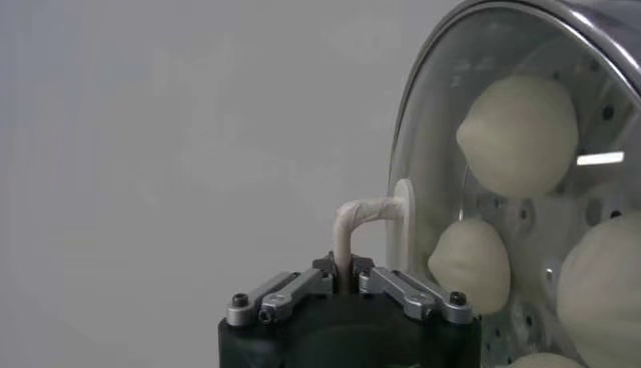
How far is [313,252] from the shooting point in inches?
21.18

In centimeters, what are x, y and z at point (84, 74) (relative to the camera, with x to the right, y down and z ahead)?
(-37.4, -17.4, 51.3)

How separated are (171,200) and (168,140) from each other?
0.314 ft

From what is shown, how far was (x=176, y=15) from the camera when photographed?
0.530 metres

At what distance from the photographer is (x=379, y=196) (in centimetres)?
54.6

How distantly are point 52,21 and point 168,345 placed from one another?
54.0cm

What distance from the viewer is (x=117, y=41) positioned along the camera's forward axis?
0.519 metres

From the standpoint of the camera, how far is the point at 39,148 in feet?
1.654

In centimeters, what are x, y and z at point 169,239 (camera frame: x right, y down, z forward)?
(-24.1, 8.6, 51.9)

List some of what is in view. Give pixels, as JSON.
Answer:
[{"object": "glass", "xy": [516, 135]}]

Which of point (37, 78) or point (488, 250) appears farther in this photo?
point (37, 78)

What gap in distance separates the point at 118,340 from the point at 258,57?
50.0 cm

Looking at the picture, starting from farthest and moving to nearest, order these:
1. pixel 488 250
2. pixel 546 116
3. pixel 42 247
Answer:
pixel 42 247 > pixel 488 250 > pixel 546 116

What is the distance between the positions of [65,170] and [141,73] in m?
0.192

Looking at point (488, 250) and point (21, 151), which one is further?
point (21, 151)

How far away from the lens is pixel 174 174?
0.522 m

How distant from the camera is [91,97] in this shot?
51.3 centimetres

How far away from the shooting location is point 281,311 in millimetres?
154
